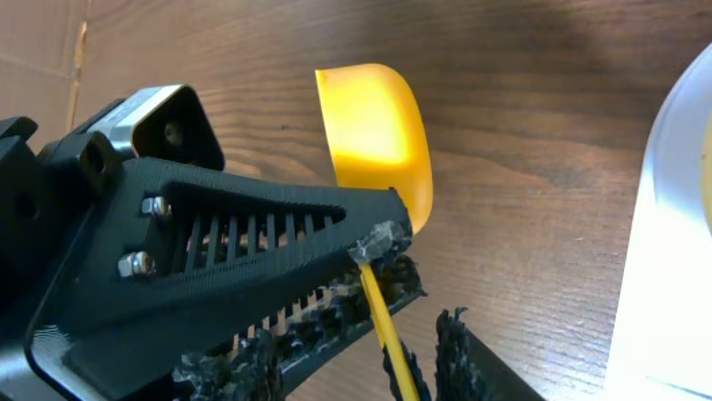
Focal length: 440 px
depth of the surface at (278,38) (meters): 0.372
depth of the surface at (343,290) (meters): 0.109
depth of the surface at (470,88) (meters): 0.257
depth of the surface at (287,210) (meters): 0.113
depth of the surface at (324,255) (meters): 0.095
depth of the surface at (326,46) (meters): 0.334
distance camera to the surface at (570,321) (meters): 0.210
